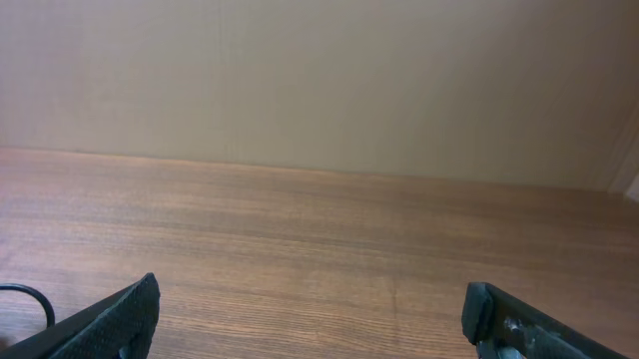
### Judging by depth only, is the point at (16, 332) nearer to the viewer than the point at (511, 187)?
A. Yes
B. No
A

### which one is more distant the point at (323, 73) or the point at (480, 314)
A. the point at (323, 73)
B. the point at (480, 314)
A

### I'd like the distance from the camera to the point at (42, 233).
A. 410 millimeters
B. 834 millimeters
A

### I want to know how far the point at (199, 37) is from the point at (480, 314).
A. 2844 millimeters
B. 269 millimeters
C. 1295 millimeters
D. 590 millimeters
D

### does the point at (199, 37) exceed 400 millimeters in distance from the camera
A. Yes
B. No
A

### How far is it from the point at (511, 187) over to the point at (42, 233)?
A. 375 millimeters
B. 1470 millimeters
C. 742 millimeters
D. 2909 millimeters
C

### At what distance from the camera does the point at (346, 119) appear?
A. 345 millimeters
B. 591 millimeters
B

